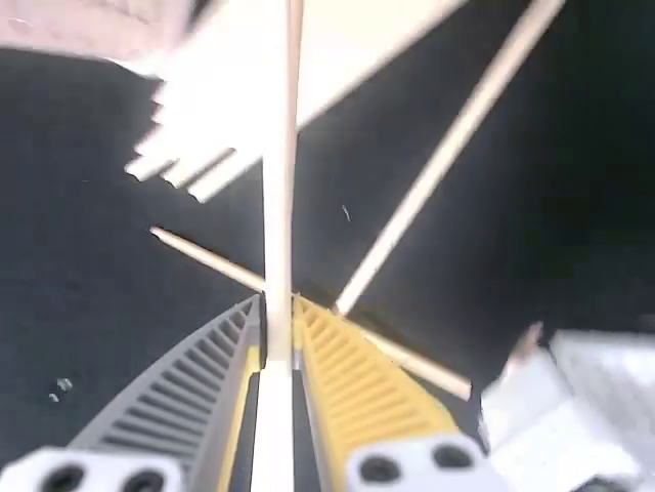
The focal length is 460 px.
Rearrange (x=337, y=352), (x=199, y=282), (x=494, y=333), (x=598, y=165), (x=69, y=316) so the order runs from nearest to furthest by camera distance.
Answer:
1. (x=337, y=352)
2. (x=598, y=165)
3. (x=494, y=333)
4. (x=199, y=282)
5. (x=69, y=316)

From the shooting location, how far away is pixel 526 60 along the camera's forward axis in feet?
0.714

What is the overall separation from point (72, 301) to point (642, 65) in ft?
1.157

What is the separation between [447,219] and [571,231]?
59 mm

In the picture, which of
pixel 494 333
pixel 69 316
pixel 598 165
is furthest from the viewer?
pixel 69 316

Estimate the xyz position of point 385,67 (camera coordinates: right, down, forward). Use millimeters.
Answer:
(35, -86, 233)

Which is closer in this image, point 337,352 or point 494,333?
point 337,352

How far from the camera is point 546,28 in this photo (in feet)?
0.697

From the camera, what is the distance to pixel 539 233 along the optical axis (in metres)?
0.233

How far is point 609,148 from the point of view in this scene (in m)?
0.218

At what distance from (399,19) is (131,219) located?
0.193 meters

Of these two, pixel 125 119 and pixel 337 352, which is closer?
pixel 337 352

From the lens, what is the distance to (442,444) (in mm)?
78

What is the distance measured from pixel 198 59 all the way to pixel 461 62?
0.454ft

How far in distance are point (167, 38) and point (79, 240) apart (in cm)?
14.4

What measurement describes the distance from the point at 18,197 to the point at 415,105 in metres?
0.263

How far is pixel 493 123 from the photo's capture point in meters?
0.227

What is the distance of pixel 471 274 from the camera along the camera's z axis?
0.246m

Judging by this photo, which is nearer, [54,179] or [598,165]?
[598,165]

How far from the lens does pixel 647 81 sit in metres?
0.207

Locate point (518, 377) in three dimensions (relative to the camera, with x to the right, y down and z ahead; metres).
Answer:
(0.105, 0.071, 0.241)

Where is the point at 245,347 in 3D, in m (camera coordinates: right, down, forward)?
(-0.017, 0.026, 0.111)

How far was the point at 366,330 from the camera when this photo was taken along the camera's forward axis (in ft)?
0.877
